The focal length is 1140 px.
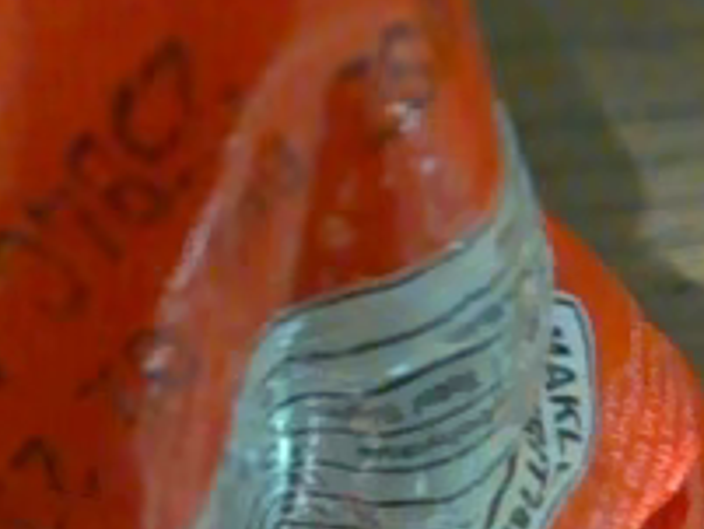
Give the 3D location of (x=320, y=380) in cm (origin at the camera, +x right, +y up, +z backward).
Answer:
(-0.2, -0.8, -7.5)

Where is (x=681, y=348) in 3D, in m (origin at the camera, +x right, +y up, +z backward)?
(0.028, -0.008, -0.104)

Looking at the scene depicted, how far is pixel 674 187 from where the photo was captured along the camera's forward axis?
9.8 centimetres

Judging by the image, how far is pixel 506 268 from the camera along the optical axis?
0.254 feet

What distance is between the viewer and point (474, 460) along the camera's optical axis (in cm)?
8.0

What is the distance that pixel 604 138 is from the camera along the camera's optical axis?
0.312ft

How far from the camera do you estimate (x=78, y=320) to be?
64 millimetres

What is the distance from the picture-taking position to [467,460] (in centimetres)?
8.0

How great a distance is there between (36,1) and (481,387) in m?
0.038

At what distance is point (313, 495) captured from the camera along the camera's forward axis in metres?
0.079

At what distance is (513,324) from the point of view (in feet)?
0.258

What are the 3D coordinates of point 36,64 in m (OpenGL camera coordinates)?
(-0.018, 0.011, -0.063)

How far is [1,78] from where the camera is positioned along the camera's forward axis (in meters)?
0.062
